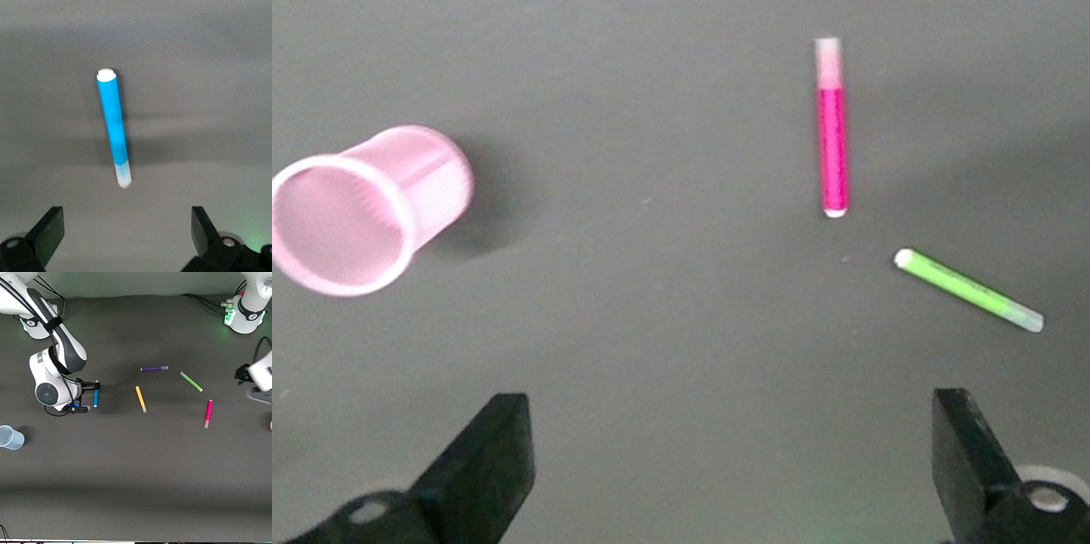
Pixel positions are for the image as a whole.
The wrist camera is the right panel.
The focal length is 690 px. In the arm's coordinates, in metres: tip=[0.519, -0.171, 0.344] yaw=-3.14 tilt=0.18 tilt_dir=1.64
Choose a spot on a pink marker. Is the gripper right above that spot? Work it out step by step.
Pink marker: pixel (830, 124)
Spot straight below the gripper: (758, 137)
Offset right in the image ≈ 0.052 m
Offset up in the image ≈ 0.011 m
Image right, in the arm's axes = (cos(yaw), sin(yaw)) = (cos(-3.14), sin(-3.14)) = (-1.000, -0.002)
Image up, in the arm's axes = (-sin(yaw), cos(yaw)) = (0.002, -1.000)
Move = offset right × image right + offset up × image up = 0.052 × (-1.000, -0.002) + 0.011 × (0.002, -1.000) = (-0.052, -0.011) m
Goal = tip + move = (0.519, -0.171) + (-0.052, -0.011) = (0.467, -0.182) m
Distance to move = √((-0.052)² + (-0.011)²) = 0.053 m
Lined up (within 0.02 m)? 0.053 ≥ 0.02, so no
